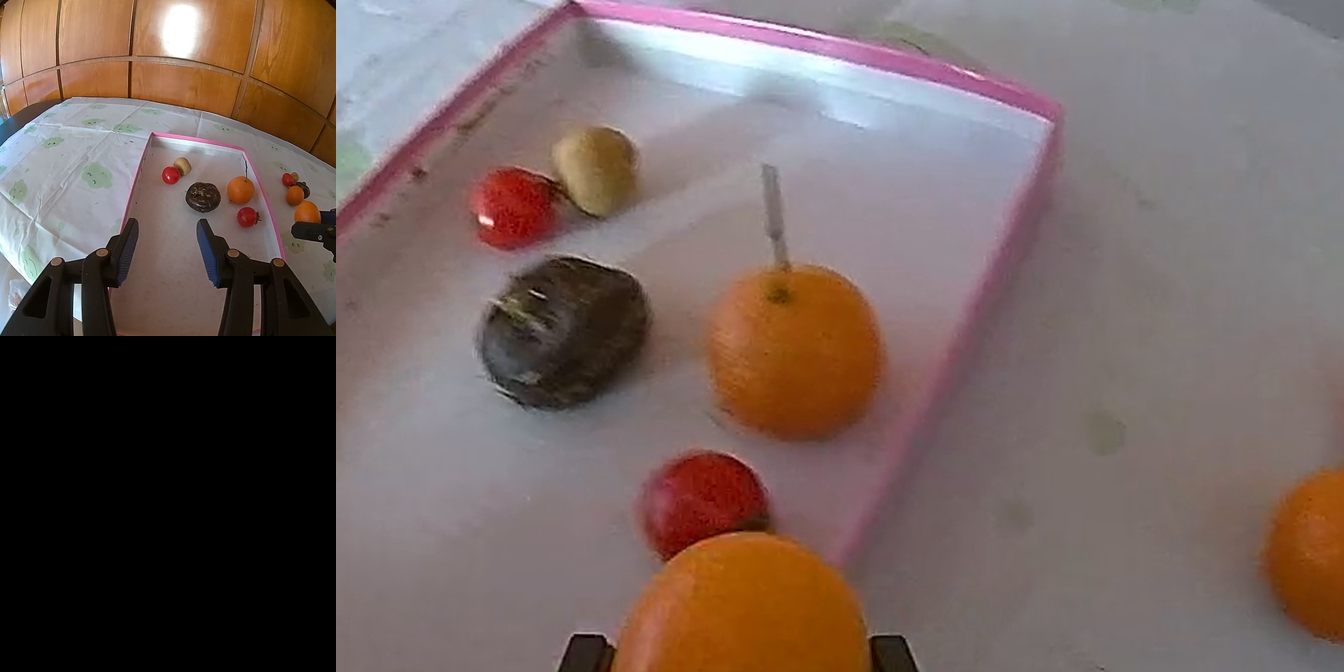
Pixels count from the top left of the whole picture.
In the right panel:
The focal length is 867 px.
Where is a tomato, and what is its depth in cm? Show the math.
Location: (705, 503)
Opposite edges: (639, 518), (761, 481)
Apparent size = sqrt((761 - 639)^2 + (518 - 481)^2) = 127 px
Real size: about 2.7 cm
Depth = focal length * real size / apparent size = 867 * 2.7 / 127 = 18.4 cm
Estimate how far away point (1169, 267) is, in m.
0.23
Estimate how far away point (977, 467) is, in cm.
20.6
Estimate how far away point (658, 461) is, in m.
0.22
